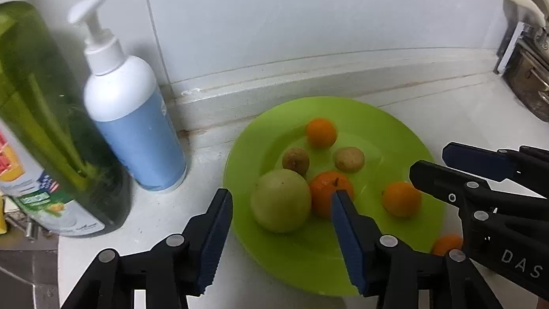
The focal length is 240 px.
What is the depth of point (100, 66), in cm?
12.1
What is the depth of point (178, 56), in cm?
22.0
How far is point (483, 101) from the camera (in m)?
0.347
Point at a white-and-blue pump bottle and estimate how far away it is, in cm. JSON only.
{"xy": [125, 104], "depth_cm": 13.5}
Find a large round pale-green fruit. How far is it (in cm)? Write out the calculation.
Pixel: (281, 197)
Endpoints: (250, 200), (311, 200)
Size in pixels = 311 - 250 = 61 px
True size ≈ 4.6 cm
Depth = focal length × true size / size in pixels = 240 × 4.6 / 61 = 18.1 cm
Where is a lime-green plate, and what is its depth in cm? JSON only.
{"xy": [305, 258], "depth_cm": 17.3}
